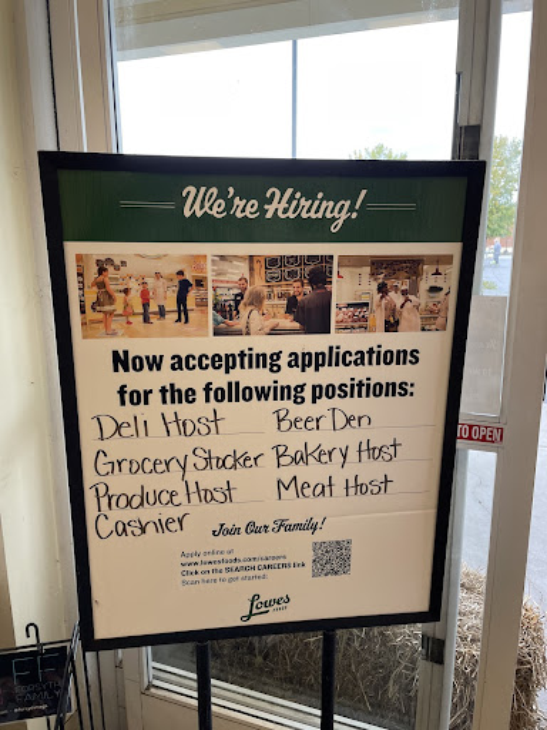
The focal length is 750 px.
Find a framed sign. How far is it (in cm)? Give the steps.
Location: (258, 388)
Edges: (245, 632), (271, 161)
Apparent span = sqrt((271 - 245)^2 + (632 - 161)^2) = 472 px
Physical span ≈ 71.6 cm
Distance = focal length * physical span / apparent span = 750 * 71.6 / 472 = 113.8 cm
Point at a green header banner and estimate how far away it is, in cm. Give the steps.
Location: (261, 207)
Edges: (61, 207), (463, 207)
Apparent span = 463 - 61 = 402 px
Physical span ≈ 57.6 cm
Distance = focal length * physical span / apparent span = 750 * 57.6 / 402 = 107.5 cm
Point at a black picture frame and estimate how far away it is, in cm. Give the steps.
Location: (69, 362)
Edges: (201, 640), (282, 161)
Apparent span = sqrt((282 - 201)^2 + (640 - 161)^2) = 486 px
Physical span ≈ 69.8 cm
Distance = focal length * physical span / apparent span = 750 * 69.8 / 486 = 107.7 cm
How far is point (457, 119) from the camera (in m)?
1.389
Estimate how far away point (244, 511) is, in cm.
118.7
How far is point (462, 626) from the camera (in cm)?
160.9
